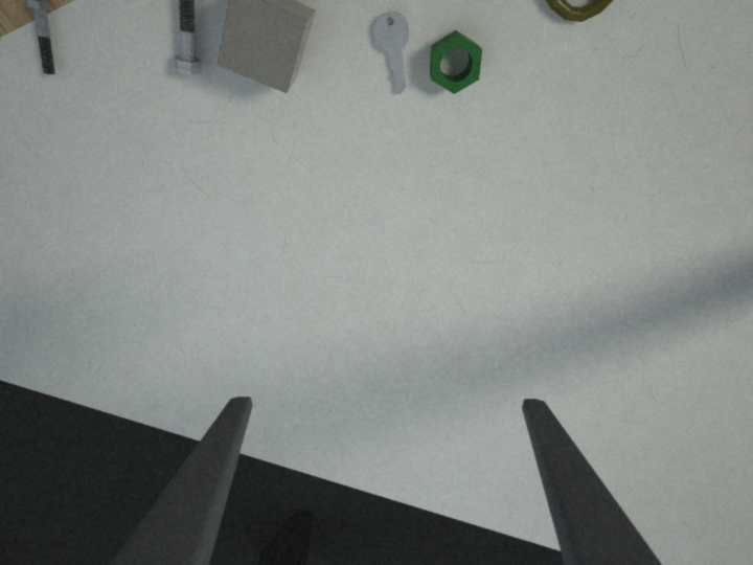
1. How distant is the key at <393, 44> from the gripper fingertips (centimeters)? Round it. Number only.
20
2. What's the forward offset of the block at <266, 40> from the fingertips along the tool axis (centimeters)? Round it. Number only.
16
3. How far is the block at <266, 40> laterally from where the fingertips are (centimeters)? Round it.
6 to the left
